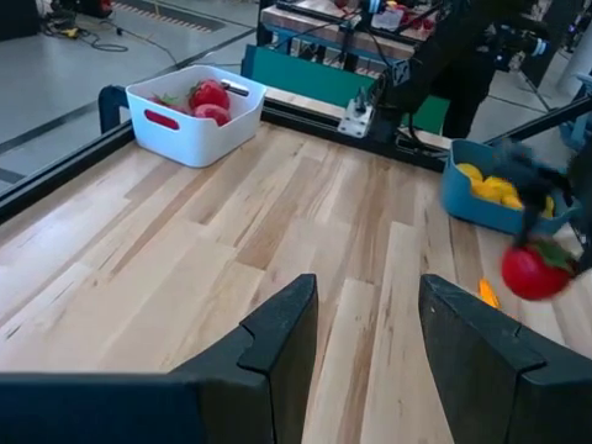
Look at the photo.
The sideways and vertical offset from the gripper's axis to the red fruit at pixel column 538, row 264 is 7.1 inches to the right and 4.3 inches down.
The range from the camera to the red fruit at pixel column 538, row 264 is 14.9 inches.
